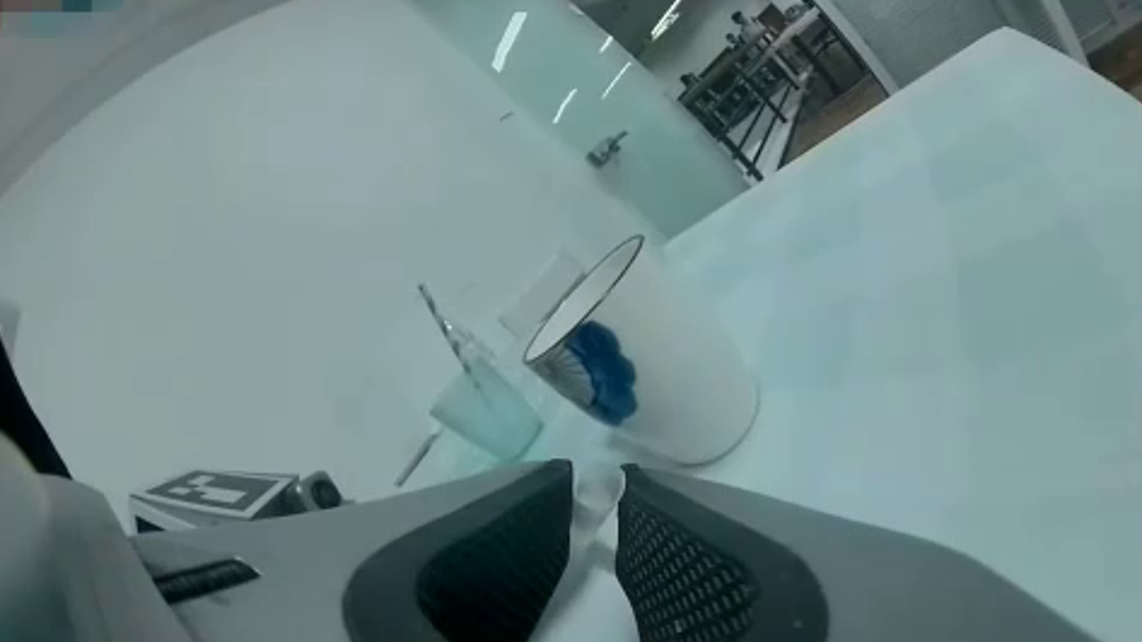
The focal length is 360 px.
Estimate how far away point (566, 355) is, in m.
0.128
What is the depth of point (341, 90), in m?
1.057
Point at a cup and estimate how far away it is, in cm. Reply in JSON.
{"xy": [636, 351], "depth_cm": 12.7}
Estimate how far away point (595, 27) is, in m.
1.733
